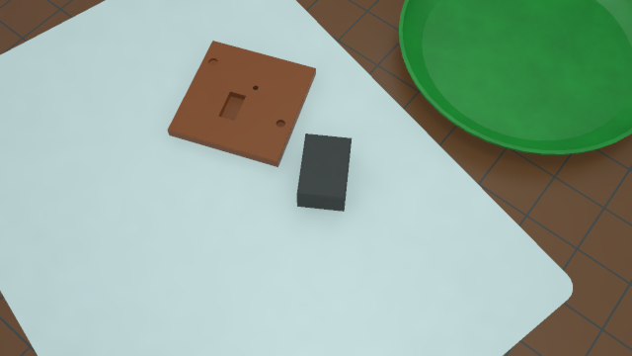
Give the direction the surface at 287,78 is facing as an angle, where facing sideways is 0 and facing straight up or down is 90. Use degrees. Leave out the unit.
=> 90
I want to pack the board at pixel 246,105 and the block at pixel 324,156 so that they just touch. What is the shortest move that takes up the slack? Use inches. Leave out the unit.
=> 0.7
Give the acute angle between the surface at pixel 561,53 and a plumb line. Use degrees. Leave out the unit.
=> 90
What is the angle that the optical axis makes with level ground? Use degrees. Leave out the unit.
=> 62
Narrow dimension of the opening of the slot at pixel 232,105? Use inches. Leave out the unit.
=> 0.6
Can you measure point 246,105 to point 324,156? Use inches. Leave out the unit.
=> 3.9
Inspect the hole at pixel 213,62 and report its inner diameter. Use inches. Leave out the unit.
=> 0.4
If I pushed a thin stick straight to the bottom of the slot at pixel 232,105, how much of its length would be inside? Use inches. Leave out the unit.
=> 0.3
